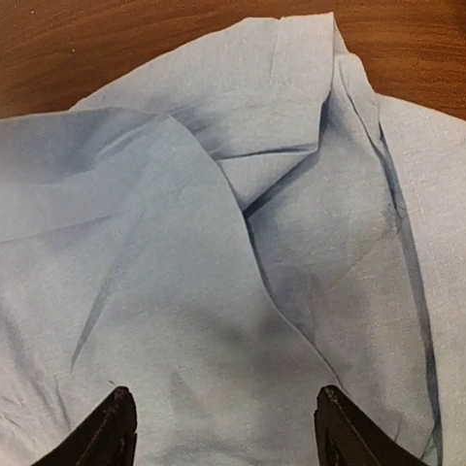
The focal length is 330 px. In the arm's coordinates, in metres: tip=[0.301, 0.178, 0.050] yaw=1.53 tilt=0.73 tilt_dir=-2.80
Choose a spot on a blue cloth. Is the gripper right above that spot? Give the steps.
Blue cloth: pixel (197, 251)
Where the gripper would land: (252, 385)
Error right in the image ≈ -0.019 m
Error up in the image ≈ 0.055 m
Image right, in the arm's axes = (cos(yaw), sin(yaw)) = (cos(1.53), sin(1.53)) = (0.041, 0.999)
Image up, in the arm's axes = (-sin(yaw), cos(yaw)) = (-0.999, 0.041)
Move = error right × image right + error up × image up = -0.019 × (0.041, 0.999) + 0.055 × (-0.999, 0.041) = (-0.056, -0.017) m
Goal = tip + move = (0.301, 0.178) + (-0.056, -0.017) = (0.245, 0.161) m
Length of the move = √((-0.056)² + (-0.017)²) = 0.059 m
Lined up (within 0.02 m)? 0.059 ≥ 0.02, so no
